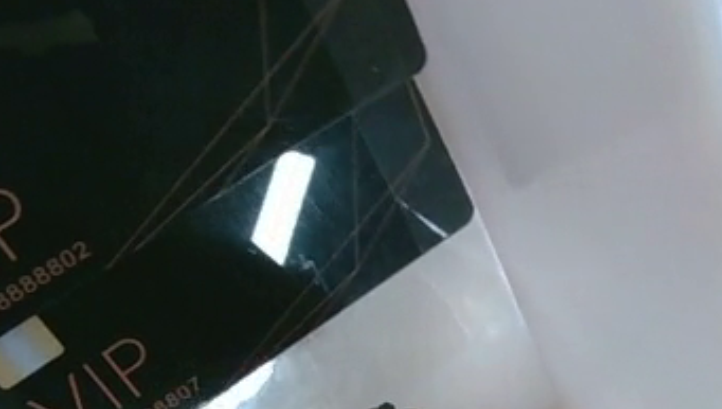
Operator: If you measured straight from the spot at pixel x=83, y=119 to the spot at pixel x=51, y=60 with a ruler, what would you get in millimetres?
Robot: 9 millimetres
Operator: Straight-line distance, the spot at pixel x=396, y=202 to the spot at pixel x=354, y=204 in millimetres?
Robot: 8 millimetres
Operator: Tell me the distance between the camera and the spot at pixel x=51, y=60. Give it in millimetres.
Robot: 134 millimetres
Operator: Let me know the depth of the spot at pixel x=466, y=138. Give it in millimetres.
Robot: 163 millimetres
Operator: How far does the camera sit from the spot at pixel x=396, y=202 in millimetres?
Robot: 161 millimetres
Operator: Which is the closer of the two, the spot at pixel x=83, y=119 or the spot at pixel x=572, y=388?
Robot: The spot at pixel x=83, y=119
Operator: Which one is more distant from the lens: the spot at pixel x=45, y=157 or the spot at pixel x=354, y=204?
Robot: The spot at pixel x=354, y=204
